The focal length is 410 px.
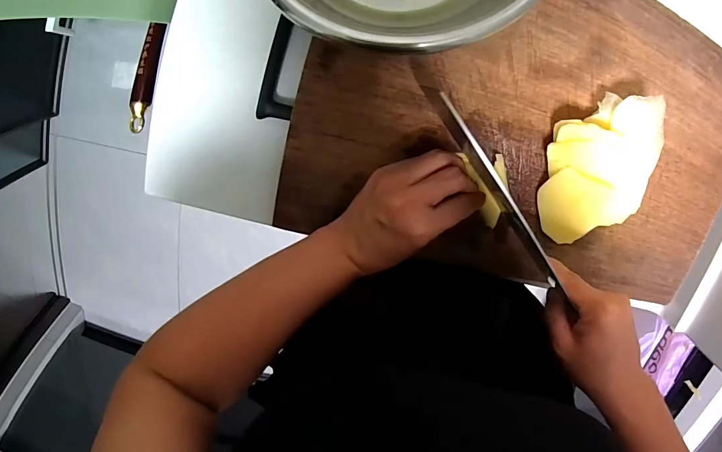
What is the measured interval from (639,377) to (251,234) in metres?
1.242

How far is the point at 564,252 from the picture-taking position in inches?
13.77

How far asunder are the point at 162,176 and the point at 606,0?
1.375 feet

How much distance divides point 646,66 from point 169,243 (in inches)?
52.92

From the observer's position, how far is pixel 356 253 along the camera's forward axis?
30.3cm

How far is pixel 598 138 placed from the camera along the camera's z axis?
26.5 centimetres

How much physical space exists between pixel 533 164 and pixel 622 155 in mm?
76

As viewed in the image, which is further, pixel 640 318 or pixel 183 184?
pixel 640 318

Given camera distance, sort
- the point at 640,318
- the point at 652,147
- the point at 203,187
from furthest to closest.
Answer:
the point at 640,318
the point at 203,187
the point at 652,147

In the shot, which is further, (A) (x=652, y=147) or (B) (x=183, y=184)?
(B) (x=183, y=184)

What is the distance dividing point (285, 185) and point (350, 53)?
0.382 feet

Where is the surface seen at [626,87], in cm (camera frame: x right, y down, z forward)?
(22.1, -12.5, 28.4)

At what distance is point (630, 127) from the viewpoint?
26.6cm

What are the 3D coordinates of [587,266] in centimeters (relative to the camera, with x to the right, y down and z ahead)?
(22.0, 3.9, 35.6)

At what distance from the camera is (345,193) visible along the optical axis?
335 millimetres

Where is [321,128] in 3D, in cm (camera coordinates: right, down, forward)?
(-3.2, -7.4, 30.9)

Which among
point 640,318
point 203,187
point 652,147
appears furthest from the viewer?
point 640,318

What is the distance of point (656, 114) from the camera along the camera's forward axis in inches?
10.16

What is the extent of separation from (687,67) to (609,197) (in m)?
0.165

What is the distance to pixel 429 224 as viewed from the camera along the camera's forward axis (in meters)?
0.271

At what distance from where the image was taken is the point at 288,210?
34.1 centimetres

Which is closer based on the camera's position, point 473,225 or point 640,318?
point 473,225

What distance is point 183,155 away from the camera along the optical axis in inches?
13.48
